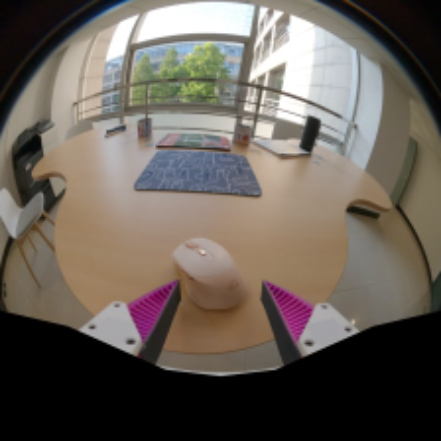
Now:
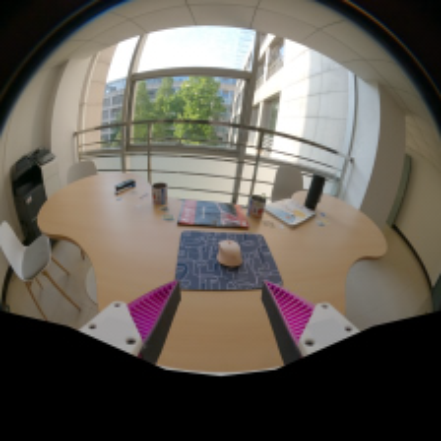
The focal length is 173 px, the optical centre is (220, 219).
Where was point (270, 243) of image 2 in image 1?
[253, 163]
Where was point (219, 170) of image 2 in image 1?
[218, 125]
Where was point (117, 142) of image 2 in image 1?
[115, 105]
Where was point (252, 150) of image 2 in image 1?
[252, 106]
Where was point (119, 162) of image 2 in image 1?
[117, 122]
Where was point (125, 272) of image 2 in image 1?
[92, 182]
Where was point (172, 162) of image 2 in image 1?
[170, 119]
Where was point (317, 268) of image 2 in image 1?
[308, 191]
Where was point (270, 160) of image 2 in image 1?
[270, 117]
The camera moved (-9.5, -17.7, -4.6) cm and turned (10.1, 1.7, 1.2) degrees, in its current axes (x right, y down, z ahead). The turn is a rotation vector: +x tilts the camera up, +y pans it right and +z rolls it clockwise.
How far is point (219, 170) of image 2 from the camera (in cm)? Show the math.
Same point in image 1: (218, 125)
Lens distortion: too large to triangulate
Depth ≈ 206.4 cm
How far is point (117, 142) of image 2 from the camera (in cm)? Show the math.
Same point in image 1: (115, 105)
Lens distortion: too large to triangulate
Depth ≈ 185.6 cm
